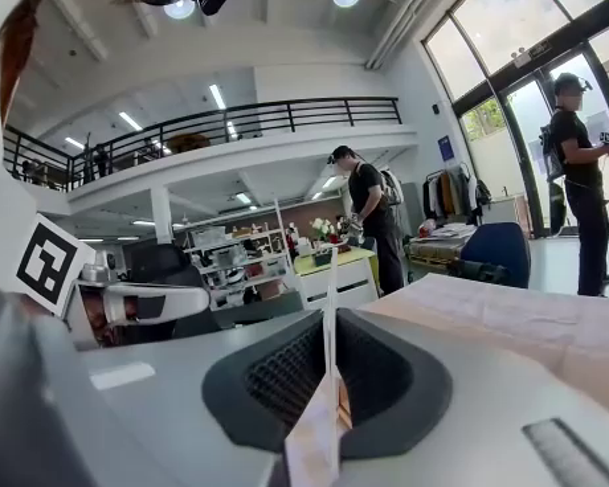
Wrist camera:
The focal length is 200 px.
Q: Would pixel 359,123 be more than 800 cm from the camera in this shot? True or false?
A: False
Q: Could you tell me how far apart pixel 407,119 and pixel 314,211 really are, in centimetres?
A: 434.3 cm
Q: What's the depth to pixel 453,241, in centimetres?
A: 235.7 cm
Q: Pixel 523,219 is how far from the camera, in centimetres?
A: 193.1 cm
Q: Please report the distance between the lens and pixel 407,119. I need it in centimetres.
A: 358.5 cm
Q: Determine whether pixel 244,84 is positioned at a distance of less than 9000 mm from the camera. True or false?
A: True
